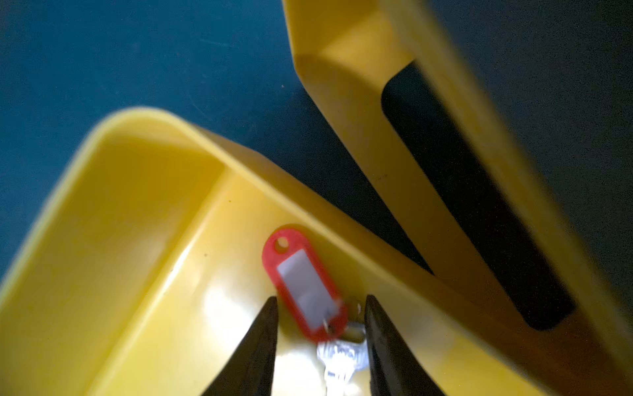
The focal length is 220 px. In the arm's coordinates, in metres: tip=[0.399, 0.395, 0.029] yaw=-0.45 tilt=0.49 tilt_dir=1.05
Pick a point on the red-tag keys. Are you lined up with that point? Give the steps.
Red-tag keys: pixel (305, 284)
Where the gripper would land: (317, 313)
Error right in the picture ≈ -0.005 m
Error up in the picture ≈ 0.012 m
Picture right, in the arm's axes = (cos(yaw), sin(yaw)) = (cos(-0.45), sin(-0.45)) = (0.900, -0.435)
Picture up, in the arm's axes = (-sin(yaw), cos(yaw)) = (0.435, 0.900)
Move = error right · picture right + error up · picture up = -0.005 · (0.900, -0.435) + 0.012 · (0.435, 0.900) = (0.001, 0.013) m
New position = tip + move = (0.399, 0.395) + (0.001, 0.013) = (0.400, 0.408) m
Distance to move = √(0.001² + 0.013²) = 0.013 m
Lined up (within 0.02 m)? 0.013 < 0.02, so yes
